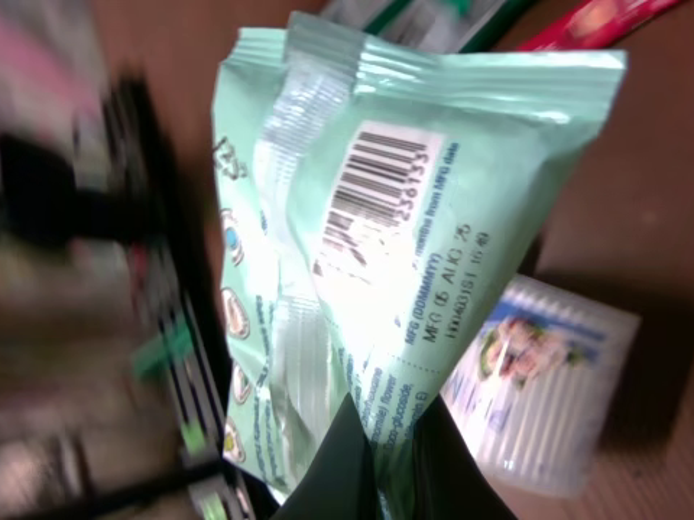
nearer the camera? the mint-green packet near x=360, y=246 or the white tub near x=541, y=376
Tell me briefly.
I'd say the mint-green packet.
nearer the camera? the spot at pixel x=382, y=116 or the spot at pixel x=631, y=449
Tell me briefly.
I'd say the spot at pixel x=382, y=116.
nearer the camera? the barcode near x=386, y=181 or the spot at pixel x=684, y=182
Tell me briefly.
I'd say the barcode near x=386, y=181.
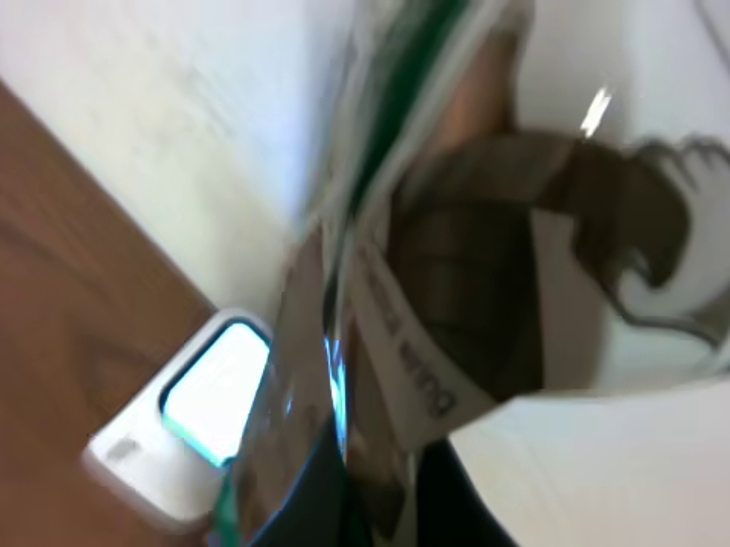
nearer the camera? the spot at pixel x=9, y=205 or the white scanner near x=178, y=423
Tell me briefly.
I'd say the white scanner near x=178, y=423.
nearer the camera? the spot at pixel x=143, y=376 or the spot at pixel x=215, y=420
Tell me briefly.
I'd say the spot at pixel x=215, y=420.
nearer the camera? the spot at pixel x=40, y=274 or the spot at pixel x=324, y=471
Tell me briefly.
I'd say the spot at pixel x=324, y=471.
